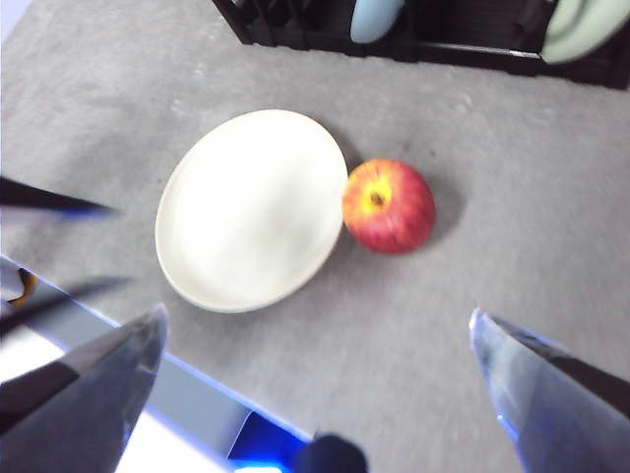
Prompt: If I'm looking through this camera, how far away is the spot at (x=418, y=333)?
Response: Around 34.3 cm.

Prompt: Camera-to-spot at (x=495, y=326) range?
Response: Around 12.0 cm.

Prompt: How far from the spot at (x=334, y=15) is the plate at (x=251, y=207)?
Response: Around 22.6 cm.

Prompt: Less than 100 cm between the lens and the plate at (x=251, y=207)? (Y/N)
Response: Y.

Prompt: Give me the range from the camera to the spot at (x=334, y=15).
Response: Around 47.7 cm.

